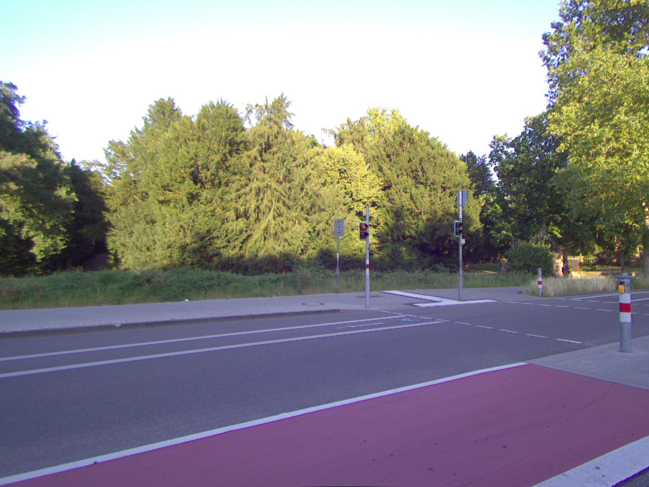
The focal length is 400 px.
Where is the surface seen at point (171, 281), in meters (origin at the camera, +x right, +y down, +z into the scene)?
(-5.90, 1.41, 15.89)

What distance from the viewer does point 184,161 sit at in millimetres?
32426

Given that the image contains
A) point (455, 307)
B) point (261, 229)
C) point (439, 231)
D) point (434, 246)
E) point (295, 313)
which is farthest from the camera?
point (434, 246)

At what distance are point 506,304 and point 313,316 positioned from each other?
22.5ft

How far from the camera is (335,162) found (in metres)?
39.8

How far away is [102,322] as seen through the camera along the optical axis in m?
9.94

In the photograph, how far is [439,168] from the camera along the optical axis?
1526 inches

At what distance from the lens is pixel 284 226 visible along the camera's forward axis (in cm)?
3558

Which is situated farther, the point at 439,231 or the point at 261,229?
the point at 439,231

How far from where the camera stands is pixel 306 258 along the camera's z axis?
112 feet

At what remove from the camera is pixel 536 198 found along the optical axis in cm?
4466

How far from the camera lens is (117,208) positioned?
43057 millimetres

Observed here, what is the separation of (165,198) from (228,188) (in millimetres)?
5286

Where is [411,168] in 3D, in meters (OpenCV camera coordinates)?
(9.40, -7.74, 42.59)

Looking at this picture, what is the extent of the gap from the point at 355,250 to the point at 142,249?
62.9ft

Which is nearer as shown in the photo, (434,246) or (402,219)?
(402,219)

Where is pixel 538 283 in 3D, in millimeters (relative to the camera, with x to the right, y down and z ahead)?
(9734, 1768, 17560)

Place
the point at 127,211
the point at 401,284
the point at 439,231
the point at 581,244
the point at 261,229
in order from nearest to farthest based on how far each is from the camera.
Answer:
the point at 401,284 → the point at 261,229 → the point at 439,231 → the point at 127,211 → the point at 581,244

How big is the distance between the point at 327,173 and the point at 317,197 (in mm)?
4891

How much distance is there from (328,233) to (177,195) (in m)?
12.6

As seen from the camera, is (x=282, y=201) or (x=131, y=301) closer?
(x=131, y=301)

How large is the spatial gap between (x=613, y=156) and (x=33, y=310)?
29299 mm

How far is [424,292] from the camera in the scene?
17.7 metres
